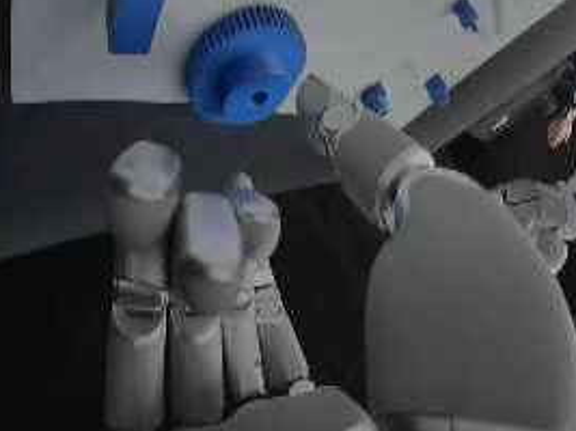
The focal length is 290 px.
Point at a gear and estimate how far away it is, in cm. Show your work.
Pixel: (247, 65)
Edge pixels: (244, 7), (244, 123)
Span in pixels = 123 − 7 = 116 px
Actual span ≈ 4.6 cm
Distance from the camera = focal length × actual span / span in pixels = 290 × 4.6 / 116 = 11.5 cm
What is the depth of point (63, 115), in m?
0.102
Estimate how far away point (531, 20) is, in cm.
23.4
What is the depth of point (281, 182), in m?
0.360
